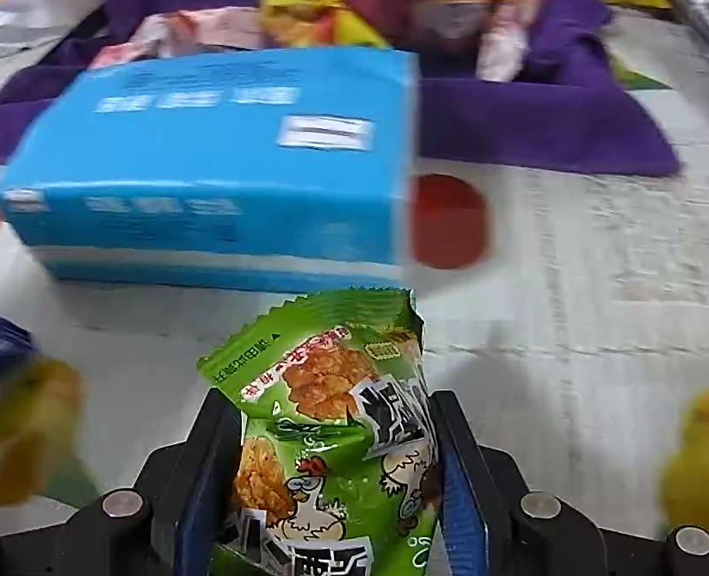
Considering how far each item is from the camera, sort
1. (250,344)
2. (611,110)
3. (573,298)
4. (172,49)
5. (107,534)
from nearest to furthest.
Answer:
(107,534) → (250,344) → (573,298) → (611,110) → (172,49)

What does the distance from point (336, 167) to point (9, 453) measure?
5.96 inches

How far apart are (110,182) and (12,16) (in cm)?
37.6

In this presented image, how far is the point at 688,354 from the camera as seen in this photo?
0.162 m

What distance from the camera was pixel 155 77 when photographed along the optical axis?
7.32 inches

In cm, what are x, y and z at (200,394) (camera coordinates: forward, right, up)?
(16.9, -5.1, -3.6)

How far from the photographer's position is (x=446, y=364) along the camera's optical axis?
0.559ft

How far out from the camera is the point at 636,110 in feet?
0.716

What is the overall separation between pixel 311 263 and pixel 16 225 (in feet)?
0.388

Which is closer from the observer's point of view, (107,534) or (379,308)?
(107,534)

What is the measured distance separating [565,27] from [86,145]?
23.6cm

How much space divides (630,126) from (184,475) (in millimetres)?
235

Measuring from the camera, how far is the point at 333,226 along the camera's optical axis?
0.511ft

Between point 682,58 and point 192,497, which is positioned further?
point 682,58

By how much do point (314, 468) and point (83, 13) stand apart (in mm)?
462

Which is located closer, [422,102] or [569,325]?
[569,325]

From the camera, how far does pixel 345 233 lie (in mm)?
158

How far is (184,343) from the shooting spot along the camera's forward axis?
18.3cm

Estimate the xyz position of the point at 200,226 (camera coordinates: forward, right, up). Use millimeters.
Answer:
(164, -49, 20)

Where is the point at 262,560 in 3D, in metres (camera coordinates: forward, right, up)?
(0.087, -0.016, -0.050)

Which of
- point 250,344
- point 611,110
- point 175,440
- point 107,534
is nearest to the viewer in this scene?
point 107,534

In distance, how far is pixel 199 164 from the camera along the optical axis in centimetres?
15.5

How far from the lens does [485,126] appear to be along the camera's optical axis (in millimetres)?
218
